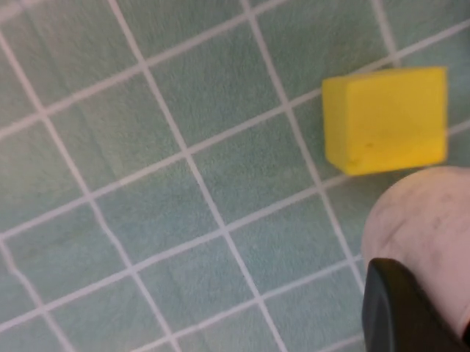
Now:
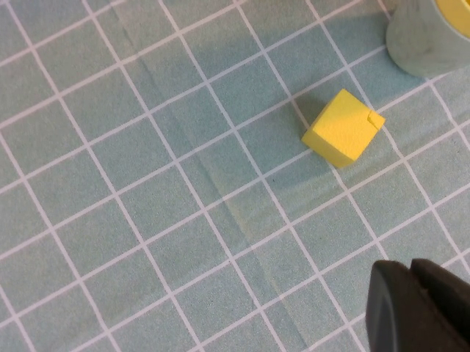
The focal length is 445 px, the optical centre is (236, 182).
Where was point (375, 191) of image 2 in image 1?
out of view
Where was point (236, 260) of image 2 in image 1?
out of view
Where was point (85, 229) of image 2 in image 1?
out of view
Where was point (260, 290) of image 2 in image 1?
out of view
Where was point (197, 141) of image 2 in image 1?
out of view
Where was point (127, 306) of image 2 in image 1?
out of view
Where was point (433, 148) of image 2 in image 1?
out of view
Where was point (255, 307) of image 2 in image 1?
out of view
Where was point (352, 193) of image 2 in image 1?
out of view
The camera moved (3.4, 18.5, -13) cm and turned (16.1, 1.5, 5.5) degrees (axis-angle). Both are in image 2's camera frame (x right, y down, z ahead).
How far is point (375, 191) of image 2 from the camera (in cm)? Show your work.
In image 1: out of view, so can't triangulate
Depth ≈ 33.0 cm
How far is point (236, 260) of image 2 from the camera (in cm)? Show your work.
In image 1: out of view, so can't triangulate
Depth ≈ 31.8 cm
